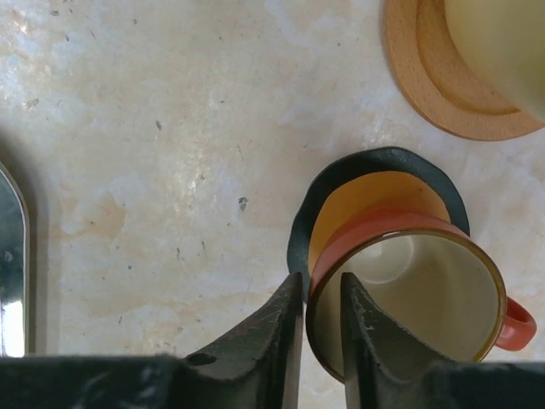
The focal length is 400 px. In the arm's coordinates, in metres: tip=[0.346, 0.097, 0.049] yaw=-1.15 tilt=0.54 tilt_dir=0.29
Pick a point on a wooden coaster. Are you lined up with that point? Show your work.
Wooden coaster: pixel (454, 99)
Going straight down, the gripper lands at: (322, 280)
Offset right in the picture ≈ 0.052 m
Offset up in the picture ≈ 0.064 m
Picture right, in the arm's axes = (cos(yaw), sin(yaw)) = (cos(-1.15), sin(-1.15)) = (0.408, -0.913)
Picture up, in the arm's axes = (-sin(yaw), cos(yaw)) = (0.913, 0.408)
Move = offset right · picture right + offset up · picture up = 0.052 · (0.408, -0.913) + 0.064 · (0.913, 0.408) = (0.080, -0.021) m
Target = tip + move = (0.346, 0.097) + (0.080, -0.021) = (0.426, 0.076) m
Length of the move = √(0.080² + (-0.021)²) = 0.083 m
Lined up (within 0.02 m)? 0.083 ≥ 0.02, so no
